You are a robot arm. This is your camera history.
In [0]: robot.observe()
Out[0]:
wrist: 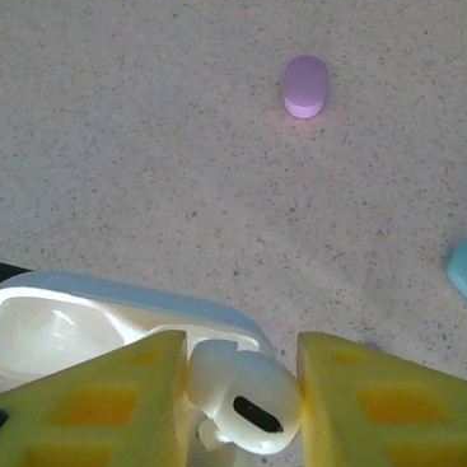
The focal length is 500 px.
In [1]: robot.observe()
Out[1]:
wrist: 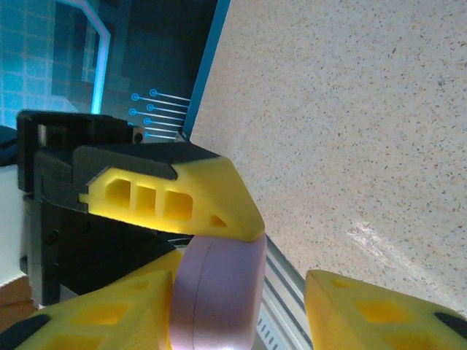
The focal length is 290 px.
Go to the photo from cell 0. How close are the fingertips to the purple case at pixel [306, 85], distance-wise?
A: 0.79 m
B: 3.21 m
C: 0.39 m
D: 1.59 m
C
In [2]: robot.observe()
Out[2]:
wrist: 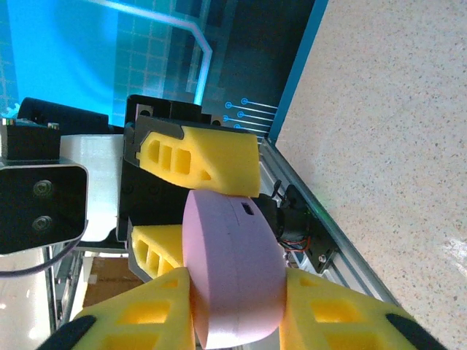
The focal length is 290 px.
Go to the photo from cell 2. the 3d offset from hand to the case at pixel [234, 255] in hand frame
Left: 0.00 m, up: 0.02 m, back: 0.01 m.
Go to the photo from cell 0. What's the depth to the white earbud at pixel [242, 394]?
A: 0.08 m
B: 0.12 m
A
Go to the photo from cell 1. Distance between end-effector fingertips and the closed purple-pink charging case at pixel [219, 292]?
0.01 m.
